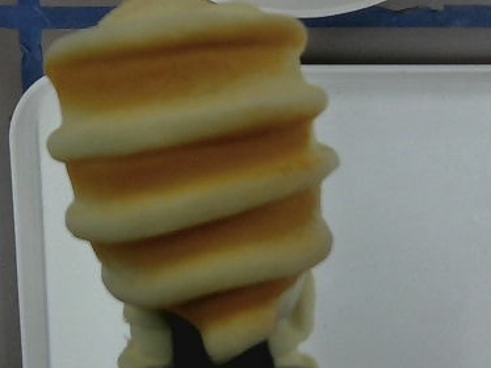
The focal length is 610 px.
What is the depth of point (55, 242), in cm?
29.2
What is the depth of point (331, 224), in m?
0.291
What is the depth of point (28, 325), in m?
0.297
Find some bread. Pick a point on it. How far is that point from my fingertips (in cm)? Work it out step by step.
Where the fingertips would meet: at (214, 345), depth ~ 16.0 cm
Bread: at (197, 166), depth ~ 12.4 cm
Forward = object depth - fingertip depth = 12.4 - 16.0 = -3.6 cm
Right of the fingertips ~ -0.6 cm
Down from the fingertips ~ -5.0 cm
Total distance = sqrt(forward**2 + right**2 + down**2) = sqrt((-3.6)**2 + (-0.6)**2 + (-5.0)**2) = 6.2 cm
